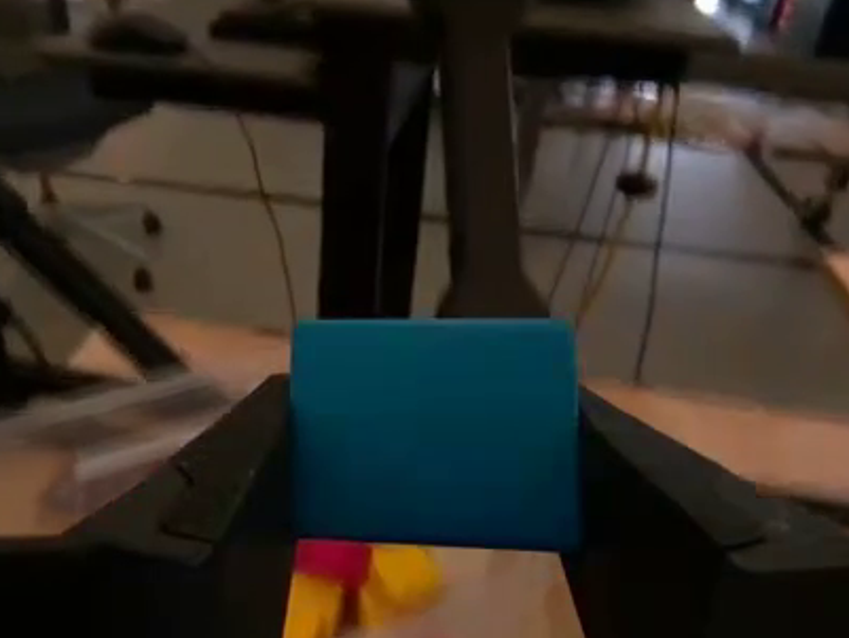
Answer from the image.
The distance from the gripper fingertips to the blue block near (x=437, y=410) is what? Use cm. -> 2.0 cm
